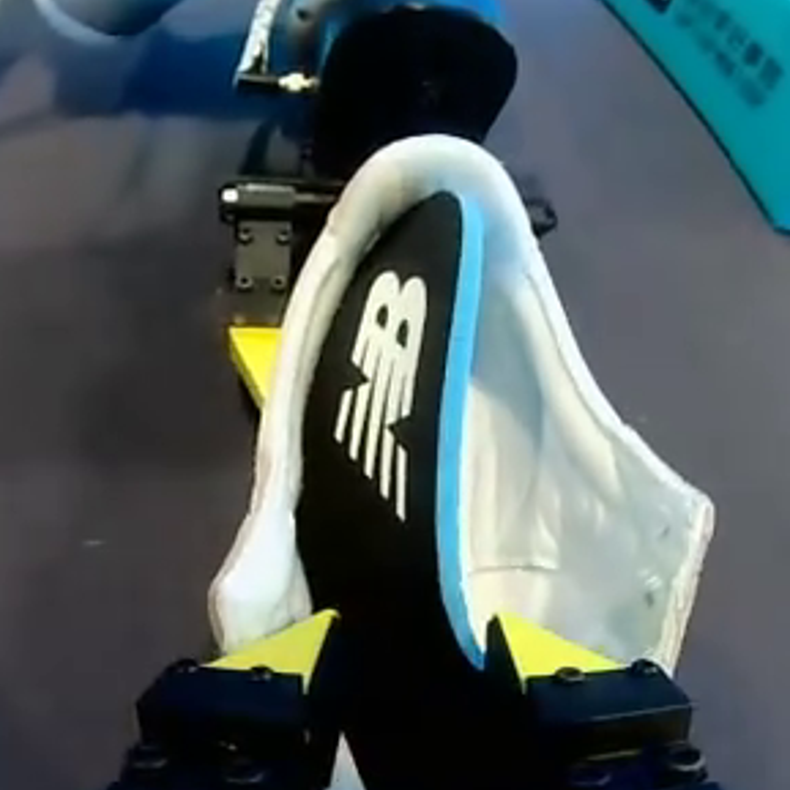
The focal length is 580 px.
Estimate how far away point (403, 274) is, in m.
0.131
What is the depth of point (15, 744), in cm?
14.6
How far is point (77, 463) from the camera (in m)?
0.198
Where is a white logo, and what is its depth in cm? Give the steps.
Pixel: (389, 340)
Opposite edges: (368, 476), (390, 274)
Size in the image = sqrt((390 - 368)^2 + (476 - 274)^2) = 203 px
Actual size ≈ 4.7 cm
Depth = focal length * actual size / size in the image = 580 * 4.7 / 203 = 13.4 cm
